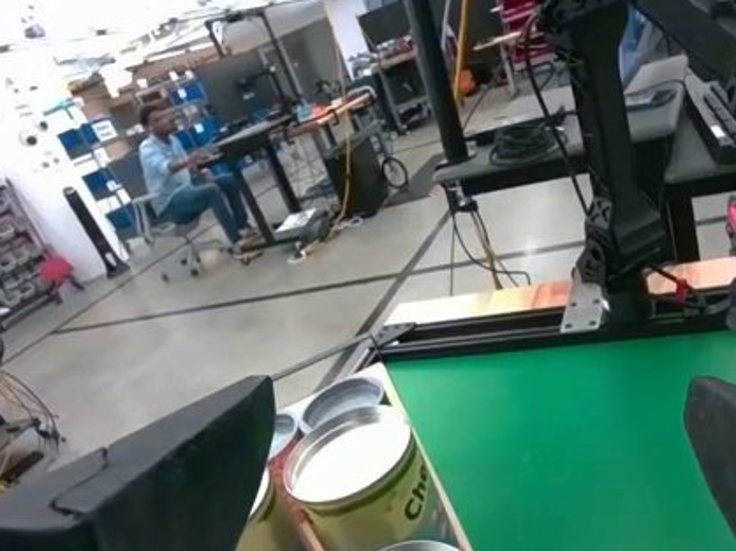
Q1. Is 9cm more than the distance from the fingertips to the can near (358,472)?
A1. no

